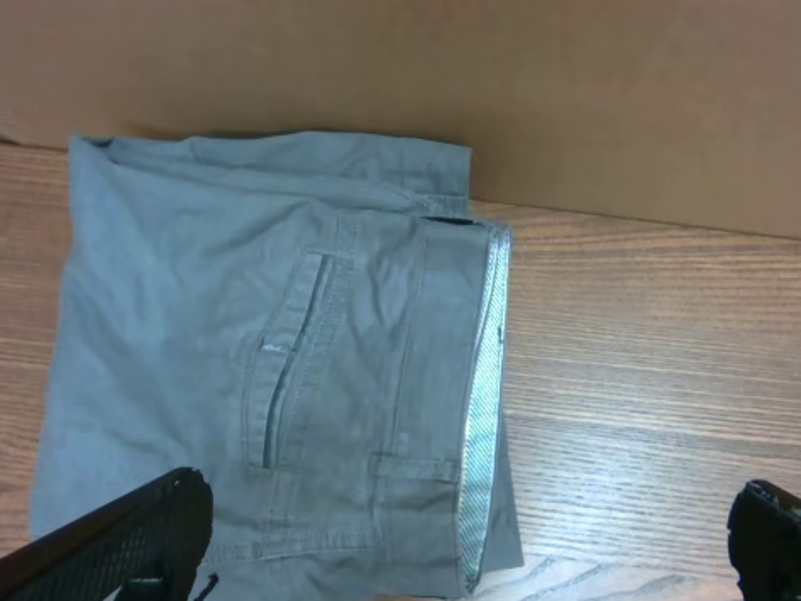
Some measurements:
**Please estimate how far the grey shorts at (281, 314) lies ahead of the gripper tips along its pointing axis. (in inches) Number only.**
8.6

**how far is the grey shorts off the gripper centerline, left or right? (in inches) Number only. Use signs: + is right.**
-4.5

